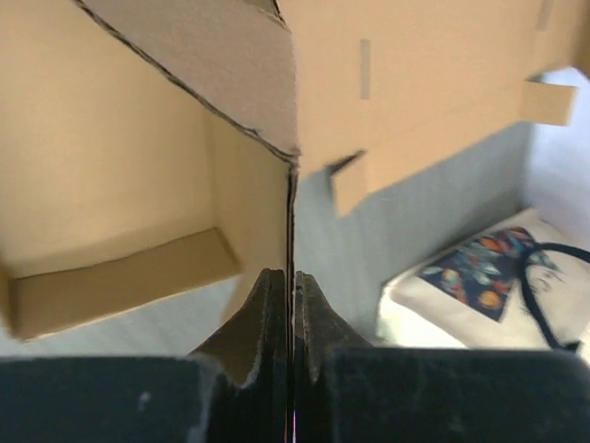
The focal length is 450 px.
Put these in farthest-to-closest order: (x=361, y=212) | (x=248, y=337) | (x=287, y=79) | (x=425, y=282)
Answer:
(x=425, y=282) → (x=361, y=212) → (x=287, y=79) → (x=248, y=337)

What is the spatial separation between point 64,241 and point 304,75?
0.250 m

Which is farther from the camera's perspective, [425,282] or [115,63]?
[425,282]

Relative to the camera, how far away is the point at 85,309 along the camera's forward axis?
0.360 m

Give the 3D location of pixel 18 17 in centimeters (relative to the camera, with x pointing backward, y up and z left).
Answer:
(-28.1, 12.7, 17.2)

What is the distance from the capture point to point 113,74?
0.326m

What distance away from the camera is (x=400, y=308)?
673mm

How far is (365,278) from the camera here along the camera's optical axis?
645 mm

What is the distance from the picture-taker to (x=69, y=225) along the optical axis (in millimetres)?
370

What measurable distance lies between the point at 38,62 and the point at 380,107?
310 mm

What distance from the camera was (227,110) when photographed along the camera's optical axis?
0.119m

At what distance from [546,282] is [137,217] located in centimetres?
50.4

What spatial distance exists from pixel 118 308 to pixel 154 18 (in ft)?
0.942

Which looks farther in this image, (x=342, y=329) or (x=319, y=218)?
(x=319, y=218)

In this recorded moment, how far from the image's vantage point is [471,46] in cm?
48.7

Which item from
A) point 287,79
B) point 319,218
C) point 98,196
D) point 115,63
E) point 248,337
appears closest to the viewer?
point 248,337

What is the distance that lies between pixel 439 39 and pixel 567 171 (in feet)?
1.149

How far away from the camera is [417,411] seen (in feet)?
0.103

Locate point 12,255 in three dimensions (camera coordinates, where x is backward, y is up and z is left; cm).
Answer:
(-36.1, -2.7, 22.9)

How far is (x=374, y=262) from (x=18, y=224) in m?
0.437

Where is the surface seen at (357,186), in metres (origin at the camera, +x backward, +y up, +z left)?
(-0.513, 0.040, -0.071)

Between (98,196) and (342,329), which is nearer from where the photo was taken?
(342,329)

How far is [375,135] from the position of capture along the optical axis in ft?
1.610
